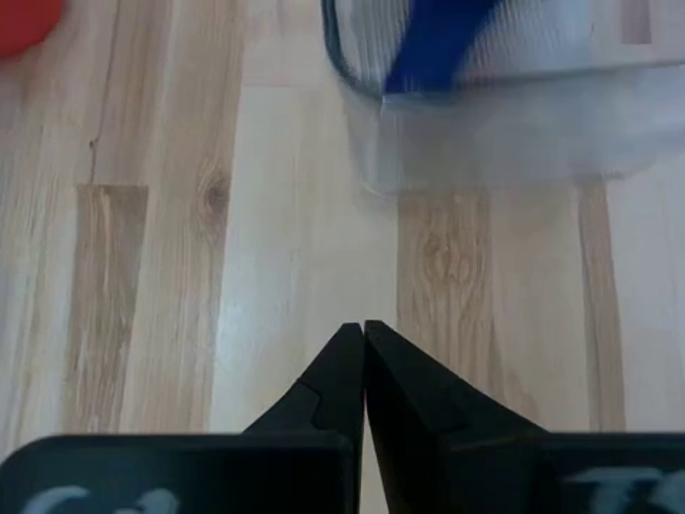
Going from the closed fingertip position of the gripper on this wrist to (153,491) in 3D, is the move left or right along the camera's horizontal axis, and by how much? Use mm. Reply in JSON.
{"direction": "left", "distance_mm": 19}

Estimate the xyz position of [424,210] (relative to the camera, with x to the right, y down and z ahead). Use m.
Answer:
(0.041, -0.024, 0.238)

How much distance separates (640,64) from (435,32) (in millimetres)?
109

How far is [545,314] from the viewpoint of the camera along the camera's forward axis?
0.747 feet

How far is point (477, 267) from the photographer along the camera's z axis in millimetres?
232

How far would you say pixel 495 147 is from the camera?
0.245m

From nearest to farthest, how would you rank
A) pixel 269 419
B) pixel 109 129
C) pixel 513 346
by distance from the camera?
1. pixel 269 419
2. pixel 513 346
3. pixel 109 129

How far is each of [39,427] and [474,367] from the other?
21.3 cm

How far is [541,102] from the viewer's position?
0.821 ft

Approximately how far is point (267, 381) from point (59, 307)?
114 mm

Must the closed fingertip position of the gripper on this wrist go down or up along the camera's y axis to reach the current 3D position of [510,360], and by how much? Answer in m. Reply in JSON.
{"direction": "down", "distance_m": 0.029}

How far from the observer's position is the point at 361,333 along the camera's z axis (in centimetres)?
10.0

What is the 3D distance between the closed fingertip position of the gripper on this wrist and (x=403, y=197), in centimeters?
14.2

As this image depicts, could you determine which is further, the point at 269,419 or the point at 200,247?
the point at 200,247

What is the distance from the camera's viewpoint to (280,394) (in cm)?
22.0

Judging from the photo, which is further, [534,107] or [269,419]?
[534,107]

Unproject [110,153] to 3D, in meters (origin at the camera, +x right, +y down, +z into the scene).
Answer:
(-0.126, -0.056, 0.245)

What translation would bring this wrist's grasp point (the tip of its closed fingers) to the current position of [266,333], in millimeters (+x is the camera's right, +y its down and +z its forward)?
(-42, 17, 116)

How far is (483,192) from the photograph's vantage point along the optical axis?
240 millimetres

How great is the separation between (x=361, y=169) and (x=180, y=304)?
4.56 inches

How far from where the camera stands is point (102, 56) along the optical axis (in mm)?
256

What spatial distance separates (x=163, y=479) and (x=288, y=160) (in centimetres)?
22.0

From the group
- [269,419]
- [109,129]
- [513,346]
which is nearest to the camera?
[269,419]

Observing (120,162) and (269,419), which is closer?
(269,419)

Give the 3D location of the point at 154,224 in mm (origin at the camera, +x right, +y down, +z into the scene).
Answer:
(-98, -17, 236)

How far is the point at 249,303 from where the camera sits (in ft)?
0.749

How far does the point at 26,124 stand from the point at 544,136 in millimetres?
282
